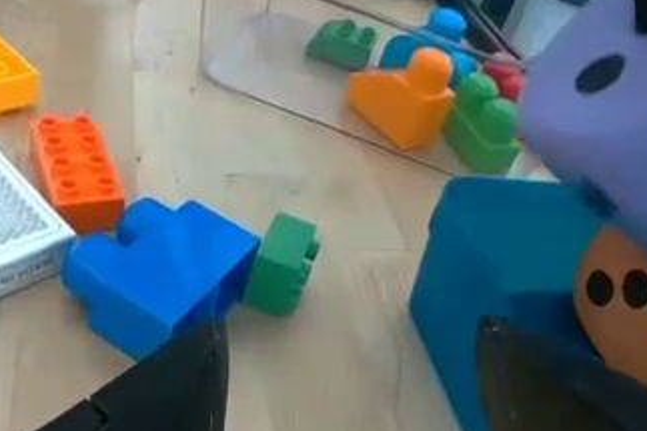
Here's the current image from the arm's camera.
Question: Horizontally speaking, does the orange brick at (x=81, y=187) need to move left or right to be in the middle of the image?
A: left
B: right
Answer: B

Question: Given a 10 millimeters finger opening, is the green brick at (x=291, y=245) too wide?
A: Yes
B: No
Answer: A

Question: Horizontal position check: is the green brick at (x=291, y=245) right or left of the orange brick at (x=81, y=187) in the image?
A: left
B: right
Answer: B

